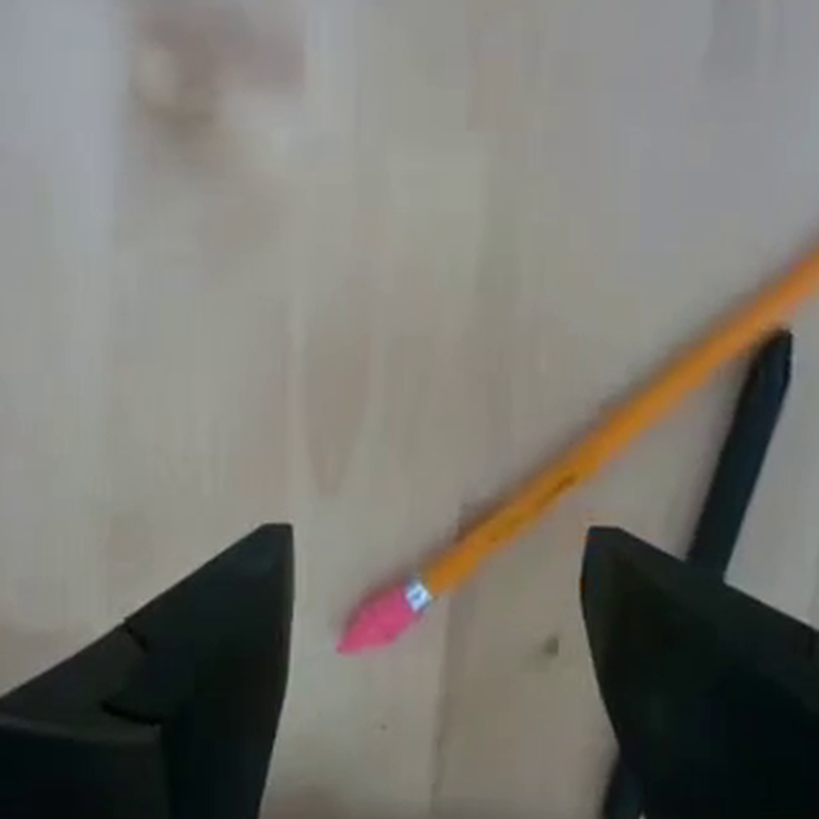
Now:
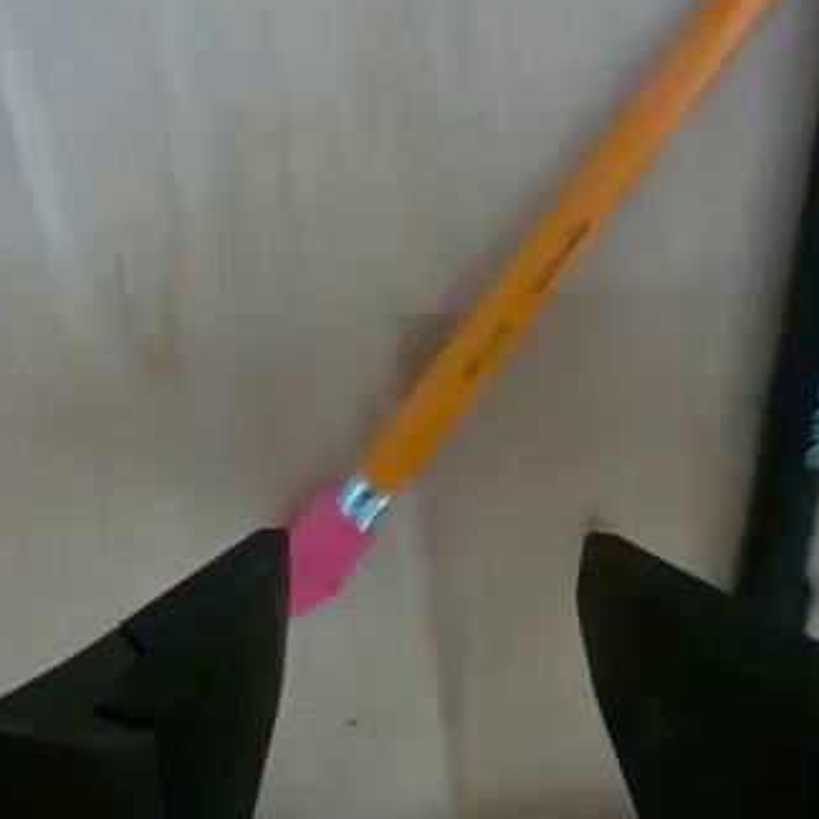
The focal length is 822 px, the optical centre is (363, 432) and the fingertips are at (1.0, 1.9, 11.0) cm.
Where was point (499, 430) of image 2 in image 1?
[506, 577]
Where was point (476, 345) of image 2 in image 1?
[500, 525]
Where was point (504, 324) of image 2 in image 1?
[519, 518]
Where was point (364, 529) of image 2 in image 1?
[416, 610]
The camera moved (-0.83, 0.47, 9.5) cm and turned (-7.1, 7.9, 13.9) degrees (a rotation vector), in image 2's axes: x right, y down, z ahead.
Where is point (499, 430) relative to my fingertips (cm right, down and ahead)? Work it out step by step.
In image 1: (506, 577)
Lens distortion: small
With the camera's turn undone = (506, 577) rotated by (7.1, -7.9, -13.9) degrees = (409, 449)
Shift in x = 409 - 499 = -90 px
Pixels from centre = 409 - 363 = 46 px
Depth = (focal length * move right - pixels from centre * move ahead) / shift = (822 * (-0.83) - 46 * 9.5) / (-90) = (-682.26 - 437) / (-90) = -1119.26 / (-90) = 12.4 cm
Right of the camera = (x - centre x) * depth / focal length = (499 - 363) * 12.4 / 822 = 2.1 cm
Down from the camera = (y - centre y) * depth / focal length = (430 - 432) * 12.4 / 822 = 0.0 cm
Offset = (right, down, depth) - fingertips = (2.1, 0.0, 12.4) - (1.0, 1.9, 11.0) = (1.1, -1.9, 1.4) cm
If I closed now, would that point be between the fingertips? no
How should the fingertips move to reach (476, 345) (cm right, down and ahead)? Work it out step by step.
In image 1: (500, 525)
Lens distortion: small
With the camera's turn undone = (500, 525) rotated by (7.1, -7.9, -13.9) degrees = (392, 402)
Shift in x = 392 - 476 = -84 px
Pixels from centre = 392 - 363 = 29 px
Depth = (focal length * move right - pixels from centre * move ahead) / shift = (822 * (-0.83) - 29 * 9.5) / (-84) = (-682.26 - 275.5) / (-84) = -957.76 / (-84) = 11.4 cm
Right of the camera = (x - centre x) * depth / focal length = (476 - 363) * 11.4 / 822 = 1.6 cm
Down from the camera = (y - centre y) * depth / focal length = (345 - 432) * 11.4 / 822 = -1.2 cm
Offset = (right, down, depth) - fingertips = (1.6, -1.2, 11.4) - (1.0, 1.9, 11.0) = (0.6, -3.1, 0.4) cm
If I closed now, would that point be between the fingertips? no
